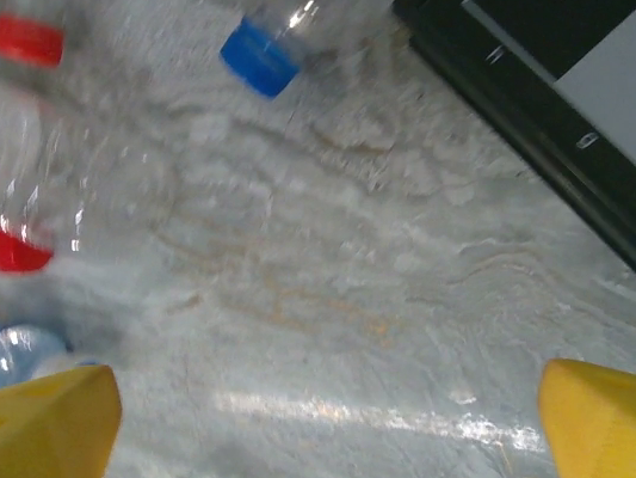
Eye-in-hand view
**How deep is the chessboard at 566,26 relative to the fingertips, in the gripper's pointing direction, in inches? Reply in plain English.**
The chessboard at 566,26 lies ahead of the gripper tips, along the gripper axis, by 3.4 inches.

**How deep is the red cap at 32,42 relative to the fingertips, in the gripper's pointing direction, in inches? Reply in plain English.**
The red cap at 32,42 lies ahead of the gripper tips, along the gripper axis, by 6.5 inches.

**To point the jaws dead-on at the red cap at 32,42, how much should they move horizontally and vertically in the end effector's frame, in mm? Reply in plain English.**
In the gripper's frame, pointing the fingers straight at the red cap at 32,42 calls for a shift of 141 millimeters left and 50 millimeters up.

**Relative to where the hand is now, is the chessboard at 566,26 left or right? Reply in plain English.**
For alignment with the chessboard at 566,26, the direction of travel is right.

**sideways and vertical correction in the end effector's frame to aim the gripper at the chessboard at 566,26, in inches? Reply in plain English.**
To line the gripper up with the chessboard at 566,26 in its own frame, it should move 2.9 inches right and 2.4 inches up.

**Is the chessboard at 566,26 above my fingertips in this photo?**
Yes.

